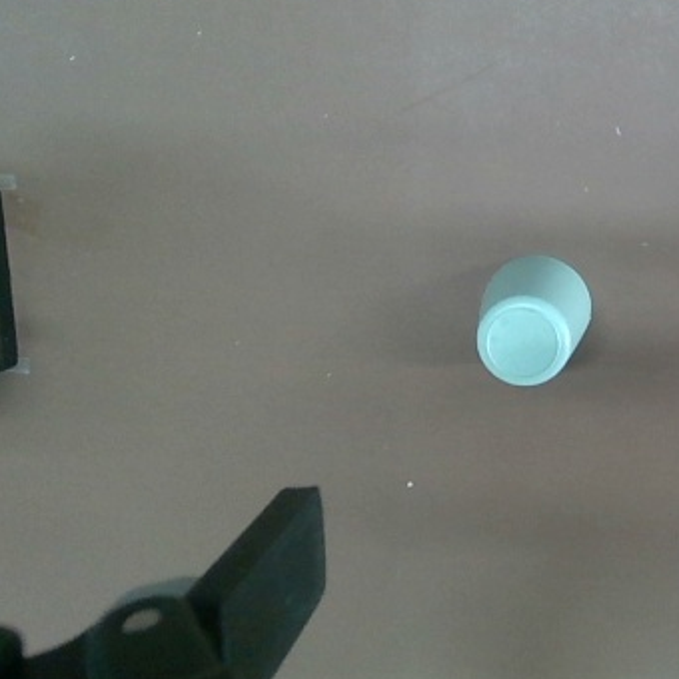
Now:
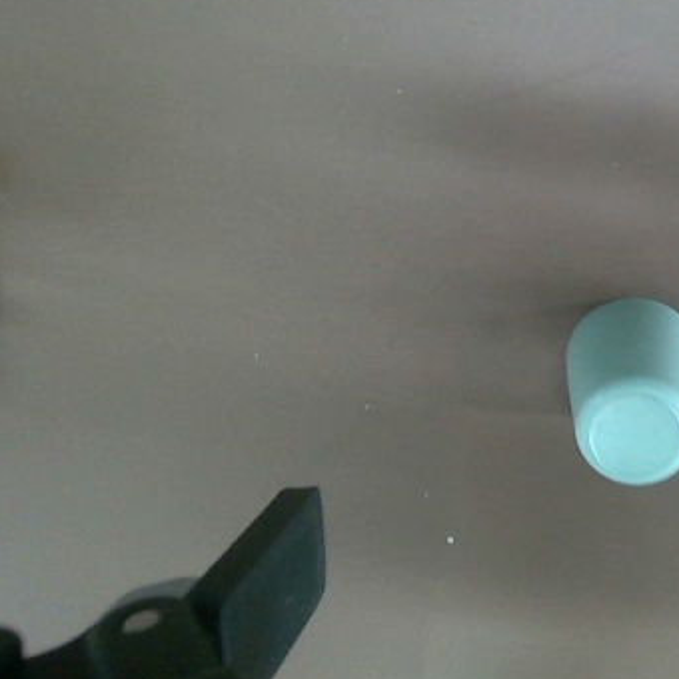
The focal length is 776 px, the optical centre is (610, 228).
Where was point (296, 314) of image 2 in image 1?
[265, 304]
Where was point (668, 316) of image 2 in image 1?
[555, 264]
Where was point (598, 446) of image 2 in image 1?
[494, 353]
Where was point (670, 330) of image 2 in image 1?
[553, 270]
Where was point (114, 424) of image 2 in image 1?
[128, 417]
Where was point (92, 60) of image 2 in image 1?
[94, 122]
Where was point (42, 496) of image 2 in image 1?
[74, 488]
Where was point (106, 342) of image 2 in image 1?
[118, 347]
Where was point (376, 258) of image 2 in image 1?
[323, 249]
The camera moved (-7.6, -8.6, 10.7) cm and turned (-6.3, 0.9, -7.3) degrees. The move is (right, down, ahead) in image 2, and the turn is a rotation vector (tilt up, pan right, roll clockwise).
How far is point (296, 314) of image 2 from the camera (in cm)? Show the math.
Same point in image 1: (265, 304)
Lens distortion: small
Corrected for the turn = (265, 304) rotated by (6.3, -0.9, 7.3) degrees = (249, 173)
Shift in y = 173 - 314 = -141 px
Pixels from centre = 173 - 228 = -55 px
Depth = (focal length * move down - pixels from centre * move ahead) / shift = (776 * (-8.6) - (-55) * 10.7) / (-141) = (-6673.6 - (-588.5)) / (-141) = -6085.1 / (-141) = 43.2 cm
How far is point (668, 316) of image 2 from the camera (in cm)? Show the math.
Same point in image 1: (555, 264)
Lens distortion: small
Corrected for the turn = (555, 264) rotated by (6.3, -0.9, 7.3) degrees = (544, 171)
Shift in y = 171 - 316 = -145 px
Pixels from centre = 171 - 228 = -57 px
Depth = (focal length * move down - pixels from centre * move ahead) / shift = (776 * (-8.6) - (-57) * 10.7) / (-145) = (-6673.6 - (-609.9)) / (-145) = -6063.7 / (-145) = 41.8 cm
